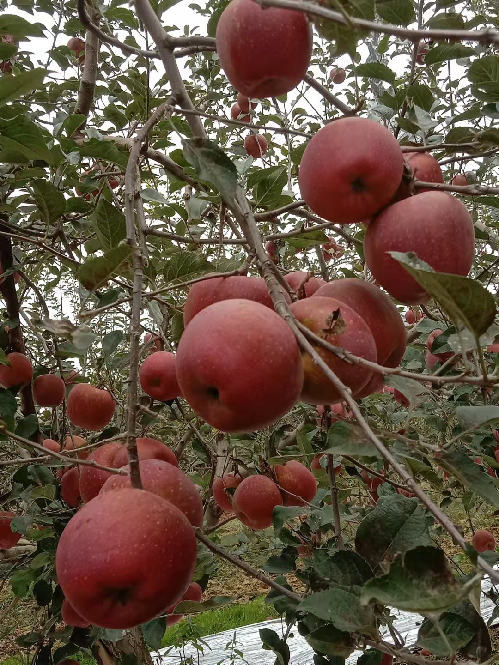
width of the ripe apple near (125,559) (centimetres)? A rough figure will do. 9
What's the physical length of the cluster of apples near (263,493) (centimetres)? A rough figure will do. 15
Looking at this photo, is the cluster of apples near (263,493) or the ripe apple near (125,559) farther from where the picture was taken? cluster of apples
